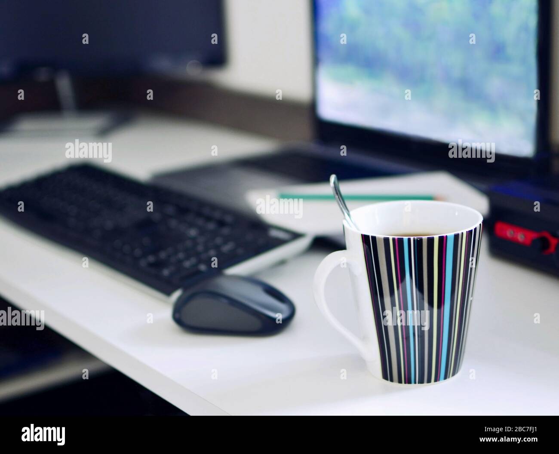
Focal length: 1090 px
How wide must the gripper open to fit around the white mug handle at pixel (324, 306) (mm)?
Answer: 38mm.
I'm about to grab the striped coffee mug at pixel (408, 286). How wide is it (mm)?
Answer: 105mm.
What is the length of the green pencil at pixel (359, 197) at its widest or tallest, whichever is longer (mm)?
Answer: 147mm.
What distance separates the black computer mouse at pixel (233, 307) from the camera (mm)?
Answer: 807mm.
